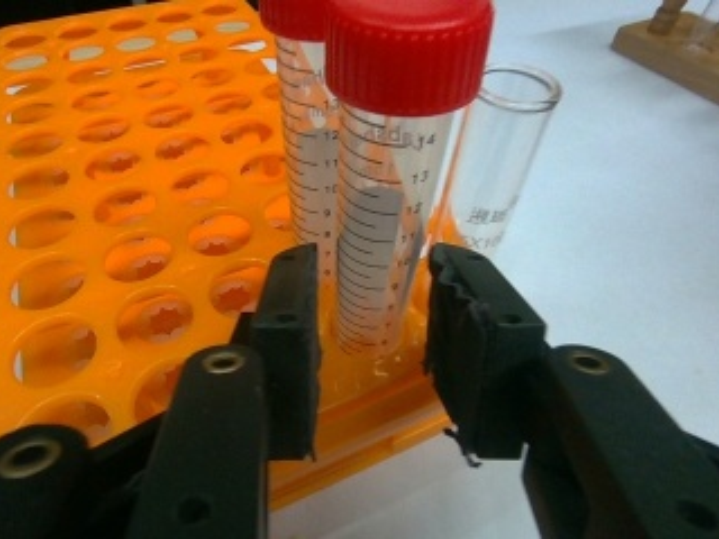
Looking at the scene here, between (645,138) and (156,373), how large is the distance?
273mm

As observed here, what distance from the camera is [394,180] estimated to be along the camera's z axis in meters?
0.07

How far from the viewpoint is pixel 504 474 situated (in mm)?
142

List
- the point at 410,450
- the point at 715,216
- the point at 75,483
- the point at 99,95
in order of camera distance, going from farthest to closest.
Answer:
the point at 715,216 > the point at 99,95 > the point at 410,450 > the point at 75,483

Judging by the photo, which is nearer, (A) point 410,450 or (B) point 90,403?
(B) point 90,403

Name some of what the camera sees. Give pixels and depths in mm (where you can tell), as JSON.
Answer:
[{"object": "uncapped glass tube", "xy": [499, 158]}, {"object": "orange tube rack", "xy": [113, 225], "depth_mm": 137}, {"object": "wooden rack", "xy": [717, 68], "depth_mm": 296}]

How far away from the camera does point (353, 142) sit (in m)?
0.07

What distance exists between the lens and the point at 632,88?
12.06 inches

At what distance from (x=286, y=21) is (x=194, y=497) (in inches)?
2.39

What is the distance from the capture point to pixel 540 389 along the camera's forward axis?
0.07 metres

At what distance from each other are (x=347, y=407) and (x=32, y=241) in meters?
0.10

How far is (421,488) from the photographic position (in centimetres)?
13.8

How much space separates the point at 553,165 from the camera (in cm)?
24.7

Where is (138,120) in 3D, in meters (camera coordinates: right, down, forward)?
(-0.080, -0.054, 0.171)

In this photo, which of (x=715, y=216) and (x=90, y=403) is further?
(x=715, y=216)

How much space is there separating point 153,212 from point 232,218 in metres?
0.02

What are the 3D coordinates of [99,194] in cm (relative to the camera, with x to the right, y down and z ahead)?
(-7.9, -2.3, 14.3)

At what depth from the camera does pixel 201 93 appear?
0.19 meters
